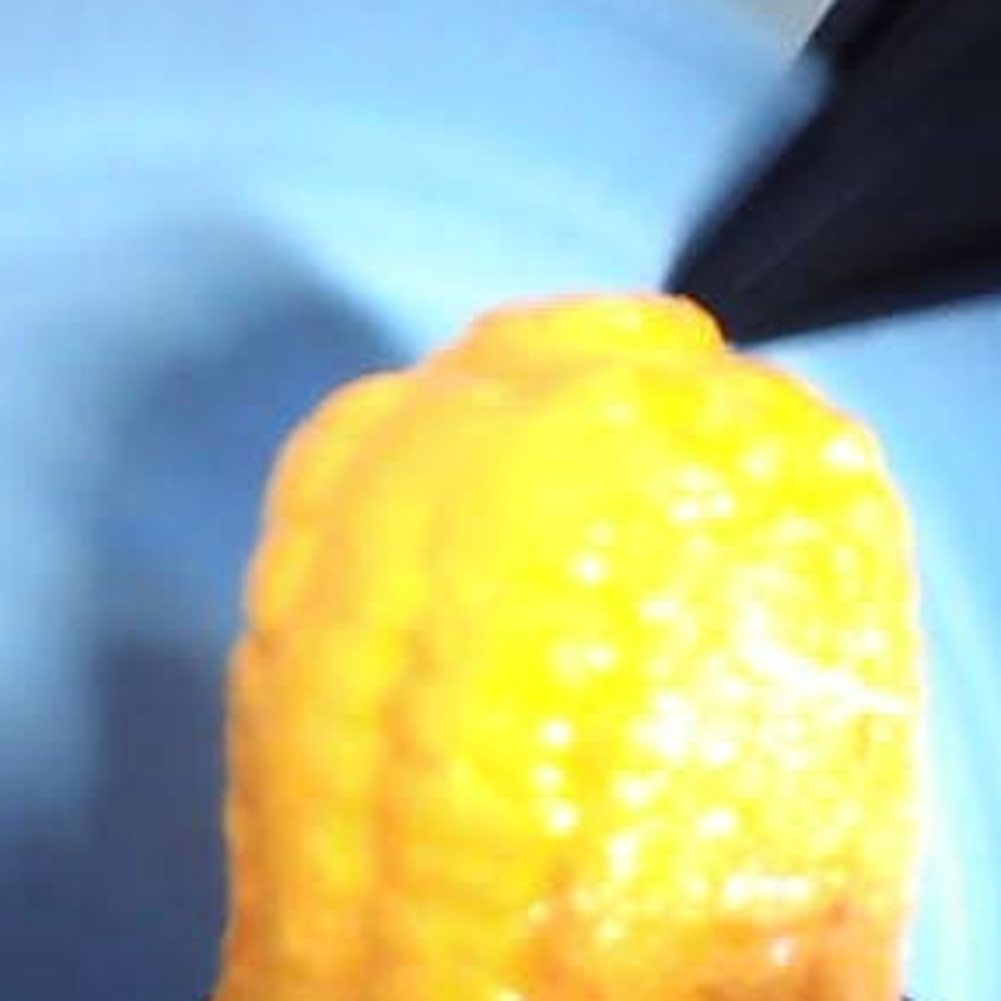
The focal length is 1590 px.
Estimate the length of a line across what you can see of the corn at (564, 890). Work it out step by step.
Physical size ≈ 3.8 cm
Endpoints: (231, 868), (905, 914)
Apparent size = √((905 - 231)² + (914 - 868)²) = 676 px
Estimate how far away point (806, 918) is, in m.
0.085
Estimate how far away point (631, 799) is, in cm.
8.1
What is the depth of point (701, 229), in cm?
13.1
